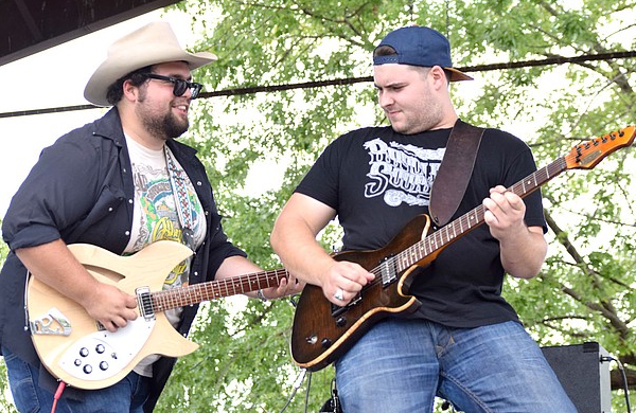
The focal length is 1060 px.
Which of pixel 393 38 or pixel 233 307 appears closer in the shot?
pixel 393 38

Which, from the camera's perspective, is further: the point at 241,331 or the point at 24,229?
the point at 241,331

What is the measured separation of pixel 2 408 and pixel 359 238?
10834 millimetres

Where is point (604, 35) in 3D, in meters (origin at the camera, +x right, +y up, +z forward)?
(3.02, 1.80, 11.17)

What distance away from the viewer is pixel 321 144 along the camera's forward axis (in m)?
11.4

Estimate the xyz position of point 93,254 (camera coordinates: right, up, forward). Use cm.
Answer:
(-84, -18, 398)

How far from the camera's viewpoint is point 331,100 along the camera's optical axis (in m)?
11.4

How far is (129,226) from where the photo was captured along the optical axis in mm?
4025

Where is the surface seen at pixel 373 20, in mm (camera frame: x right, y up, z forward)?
(577, 1929, 11002)

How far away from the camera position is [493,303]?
141 inches

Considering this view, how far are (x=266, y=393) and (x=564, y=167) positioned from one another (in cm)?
749

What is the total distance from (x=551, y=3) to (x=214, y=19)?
12.8 feet

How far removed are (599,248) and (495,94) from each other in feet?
6.23

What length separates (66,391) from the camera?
382 cm

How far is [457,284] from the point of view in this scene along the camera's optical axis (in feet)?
11.8

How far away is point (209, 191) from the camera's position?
14.6 feet

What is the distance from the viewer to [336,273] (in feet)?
11.8

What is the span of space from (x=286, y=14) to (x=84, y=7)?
17.1 ft

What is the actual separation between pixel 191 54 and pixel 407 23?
21.8 feet

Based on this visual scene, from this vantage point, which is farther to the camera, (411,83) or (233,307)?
(233,307)

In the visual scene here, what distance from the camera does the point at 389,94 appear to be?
12.8 ft

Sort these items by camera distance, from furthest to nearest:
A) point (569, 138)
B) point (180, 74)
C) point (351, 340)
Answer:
point (569, 138) → point (180, 74) → point (351, 340)

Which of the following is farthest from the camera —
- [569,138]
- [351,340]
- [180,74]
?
[569,138]
